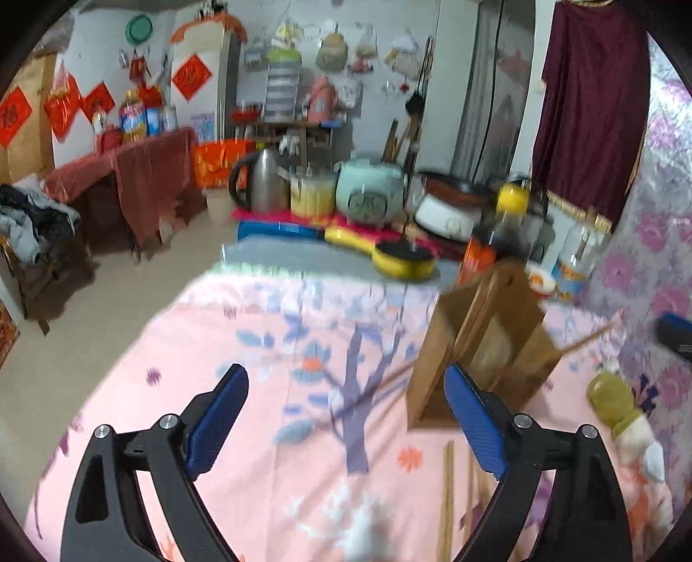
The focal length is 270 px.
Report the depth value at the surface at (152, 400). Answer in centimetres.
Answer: 25 cm
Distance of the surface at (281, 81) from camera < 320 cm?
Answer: yes
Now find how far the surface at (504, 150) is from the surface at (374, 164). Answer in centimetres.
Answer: 171 cm
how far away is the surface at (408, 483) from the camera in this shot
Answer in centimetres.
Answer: 22 cm
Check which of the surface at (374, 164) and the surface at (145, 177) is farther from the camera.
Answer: the surface at (145, 177)
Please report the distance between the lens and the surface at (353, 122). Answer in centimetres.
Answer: 190 cm
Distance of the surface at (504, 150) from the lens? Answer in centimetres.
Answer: 168 cm
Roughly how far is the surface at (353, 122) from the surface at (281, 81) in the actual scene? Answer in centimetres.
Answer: 72 cm
